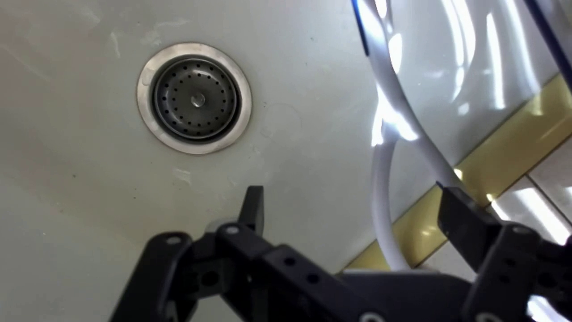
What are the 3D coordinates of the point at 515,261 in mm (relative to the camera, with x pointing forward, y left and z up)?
(92, -64, -28)

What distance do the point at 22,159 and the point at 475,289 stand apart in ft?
1.30

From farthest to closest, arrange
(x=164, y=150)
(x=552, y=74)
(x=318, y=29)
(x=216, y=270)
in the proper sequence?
(x=164, y=150) > (x=318, y=29) > (x=552, y=74) > (x=216, y=270)

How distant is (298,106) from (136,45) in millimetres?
160

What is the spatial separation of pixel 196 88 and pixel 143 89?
0.05 metres

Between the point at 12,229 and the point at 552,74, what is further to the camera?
the point at 12,229

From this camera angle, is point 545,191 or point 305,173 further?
point 305,173

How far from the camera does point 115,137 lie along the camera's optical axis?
32.8cm

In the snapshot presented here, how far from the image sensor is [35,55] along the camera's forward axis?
0.30m

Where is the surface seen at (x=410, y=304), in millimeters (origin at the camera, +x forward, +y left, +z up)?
(84, -31, -36)

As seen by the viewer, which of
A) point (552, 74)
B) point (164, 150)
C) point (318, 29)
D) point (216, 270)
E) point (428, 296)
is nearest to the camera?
point (428, 296)

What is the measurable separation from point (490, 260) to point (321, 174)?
26.0 cm

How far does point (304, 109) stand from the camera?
0.33 m

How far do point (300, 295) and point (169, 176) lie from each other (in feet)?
0.97

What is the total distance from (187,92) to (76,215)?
176 millimetres

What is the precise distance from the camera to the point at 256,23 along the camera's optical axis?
300 mm

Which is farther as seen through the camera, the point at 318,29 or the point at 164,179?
the point at 164,179

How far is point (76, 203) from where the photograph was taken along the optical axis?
34.1 cm

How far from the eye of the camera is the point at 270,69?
31.6cm

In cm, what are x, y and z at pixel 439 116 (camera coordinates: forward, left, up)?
(31.9, -14.7, 4.4)

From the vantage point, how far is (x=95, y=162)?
1.091ft

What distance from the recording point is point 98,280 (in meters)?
0.36

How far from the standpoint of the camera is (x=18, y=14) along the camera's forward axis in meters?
0.28
